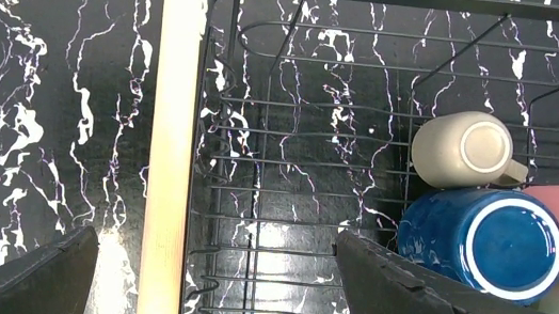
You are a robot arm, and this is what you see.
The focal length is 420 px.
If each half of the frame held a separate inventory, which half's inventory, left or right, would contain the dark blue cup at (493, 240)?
Right.
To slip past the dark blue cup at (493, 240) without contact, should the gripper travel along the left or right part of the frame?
Left.
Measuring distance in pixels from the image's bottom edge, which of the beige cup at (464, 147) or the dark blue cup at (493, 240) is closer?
The dark blue cup.
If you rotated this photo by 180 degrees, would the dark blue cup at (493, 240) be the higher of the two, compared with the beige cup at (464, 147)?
Yes.
